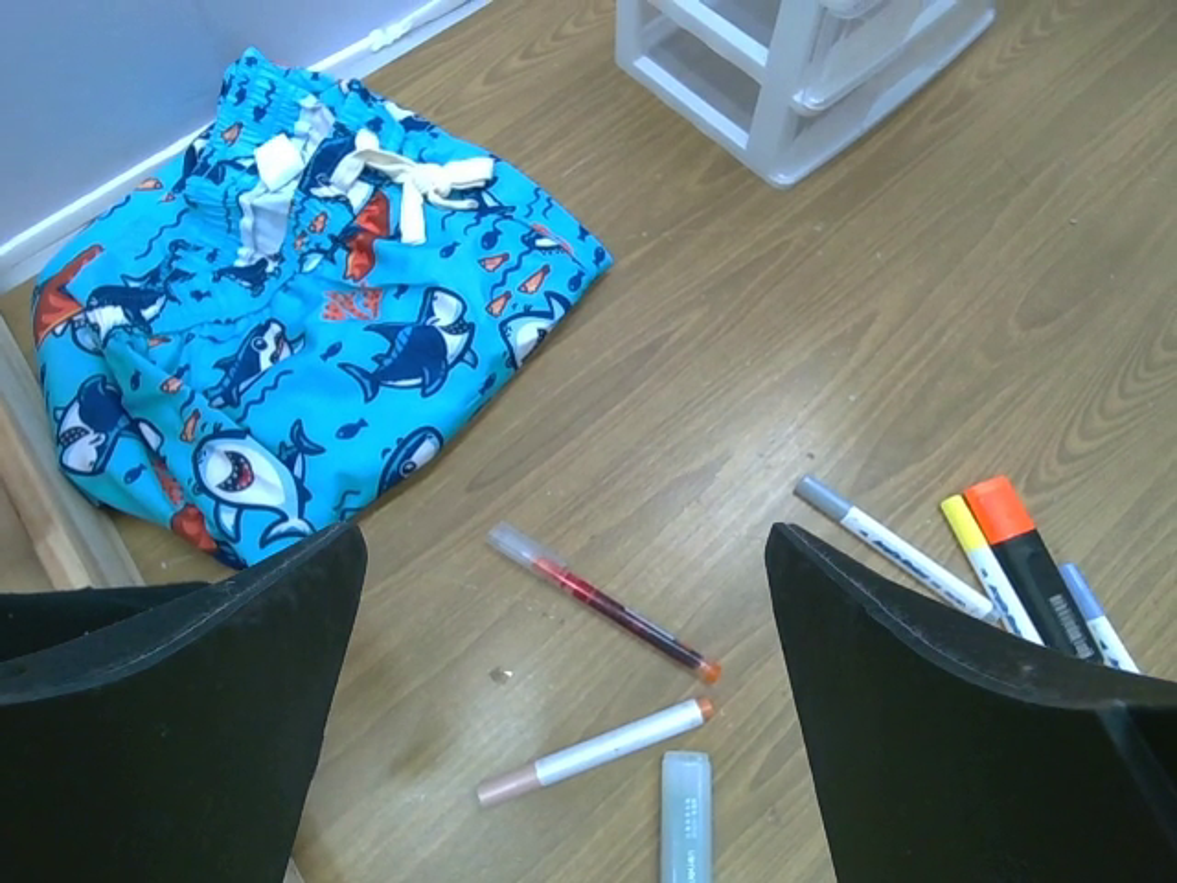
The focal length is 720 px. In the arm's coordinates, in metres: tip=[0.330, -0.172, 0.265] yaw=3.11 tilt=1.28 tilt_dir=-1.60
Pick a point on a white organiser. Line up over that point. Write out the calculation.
White organiser: pixel (786, 81)
Spot straight below the gripper: (591, 674)
Offset right in the image ≈ 0.117 m
Offset up in the image ≈ 0.320 m
Image right, in the arm's axes = (cos(yaw), sin(yaw)) = (cos(3.11), sin(3.11)) = (-1.000, 0.032)
Image up, in the arm's axes = (-sin(yaw), cos(yaw)) = (-0.032, -1.000)
Move = offset right × image right + offset up × image up = 0.117 × (-1.000, 0.032) + 0.320 × (-0.032, -1.000) = (-0.127, -0.316) m
New position = tip + move = (0.330, -0.172) + (-0.127, -0.316) = (0.203, -0.488) m
Length of the move = √((-0.127)² + (-0.316)²) = 0.341 m
Lined up before moving (within 0.02 m)? 0.341 ≥ 0.02, so no
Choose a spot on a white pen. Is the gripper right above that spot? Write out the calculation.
White pen: pixel (839, 510)
Spot straight below the gripper: (591, 674)
Offset right in the image ≈ 0.136 m
Offset up in the image ≈ 0.084 m
Image right, in the arm's axes = (cos(yaw), sin(yaw)) = (cos(3.11), sin(3.11)) = (-1.000, 0.032)
Image up, in the arm's axes = (-sin(yaw), cos(yaw)) = (-0.032, -1.000)
Move = offset right × image right + offset up × image up = 0.136 × (-1.000, 0.032) + 0.084 × (-0.032, -1.000) = (-0.139, -0.080) m
New position = tip + move = (0.330, -0.172) + (-0.139, -0.080) = (0.191, -0.252) m
Length of the move = √((-0.139)² + (-0.080)²) = 0.160 m
Lined up (within 0.02 m)? 0.160 ≥ 0.02, so no
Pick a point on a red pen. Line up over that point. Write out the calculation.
Red pen: pixel (504, 538)
Spot straight below the gripper: (591, 674)
Offset right in the image ≈ -0.047 m
Offset up in the image ≈ 0.072 m
Image right, in the arm's axes = (cos(yaw), sin(yaw)) = (cos(3.11), sin(3.11)) = (-1.000, 0.032)
Image up, in the arm's axes = (-sin(yaw), cos(yaw)) = (-0.032, -1.000)
Move = offset right × image right + offset up × image up = -0.047 × (-1.000, 0.032) + 0.072 × (-0.032, -1.000) = (0.045, -0.074) m
New position = tip + move = (0.330, -0.172) + (0.045, -0.074) = (0.375, -0.246) m
Length of the move = √(0.045² + (-0.074)²) = 0.087 m
Lined up before moving (within 0.02 m)? 0.087 ≥ 0.02, so no
